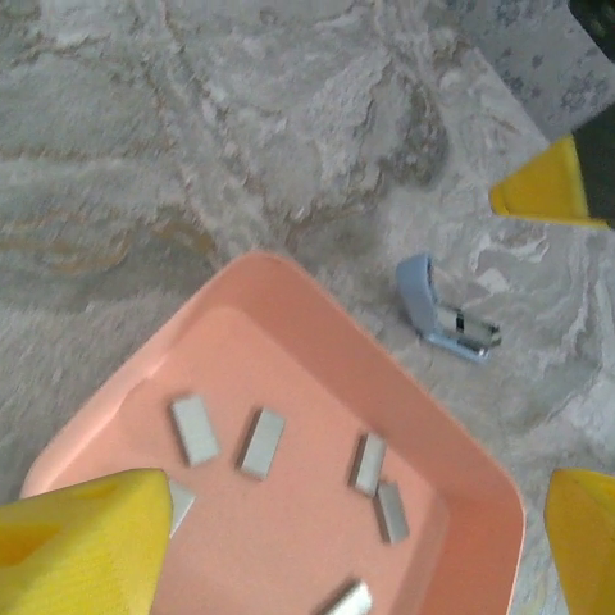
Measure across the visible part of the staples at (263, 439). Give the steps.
Real size ~ 2.7 cm
Endpoints: (250, 475), (274, 412)
Size in the image = sqrt((274 - 250)**2 + (475 - 412)**2) = 67 px
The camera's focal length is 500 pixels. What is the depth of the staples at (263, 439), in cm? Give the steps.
Distance = focal length * real size / size in the image = 500 * 2.7 / 67 = 20.1 cm
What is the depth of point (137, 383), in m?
0.196
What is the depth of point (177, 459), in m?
0.195
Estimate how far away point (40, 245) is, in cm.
19.6
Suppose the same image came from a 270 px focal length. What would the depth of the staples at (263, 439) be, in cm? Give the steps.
Distance = focal length * real size / size in the image = 270 * 2.7 / 67 = 10.9 cm
